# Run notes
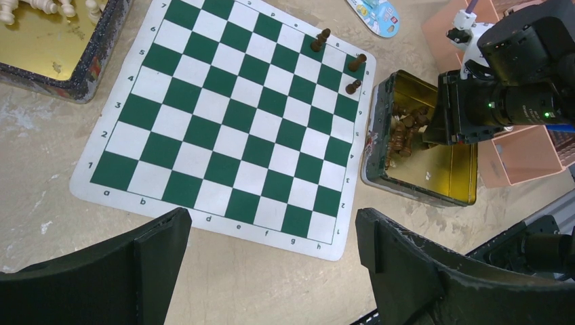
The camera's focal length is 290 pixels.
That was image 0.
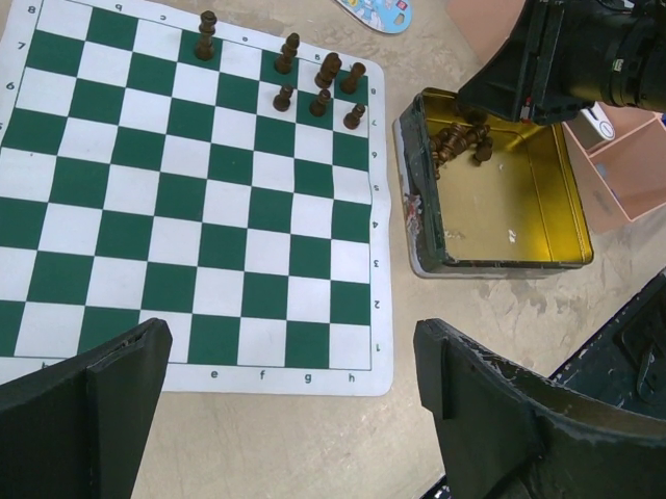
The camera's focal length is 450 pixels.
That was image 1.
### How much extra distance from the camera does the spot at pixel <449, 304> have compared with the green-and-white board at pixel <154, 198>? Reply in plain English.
That's about 72 millimeters.

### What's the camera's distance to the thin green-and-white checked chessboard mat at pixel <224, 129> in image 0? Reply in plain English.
Close to 371 millimeters.

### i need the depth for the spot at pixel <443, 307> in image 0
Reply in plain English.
I'd estimate 70 millimeters.

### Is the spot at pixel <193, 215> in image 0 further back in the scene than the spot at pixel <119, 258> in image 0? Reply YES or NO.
YES

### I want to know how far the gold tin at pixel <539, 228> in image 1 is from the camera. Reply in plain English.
Around 479 millimeters.

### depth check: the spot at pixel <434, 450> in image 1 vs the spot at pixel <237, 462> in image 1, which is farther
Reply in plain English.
It would be the spot at pixel <434, 450> in image 1.

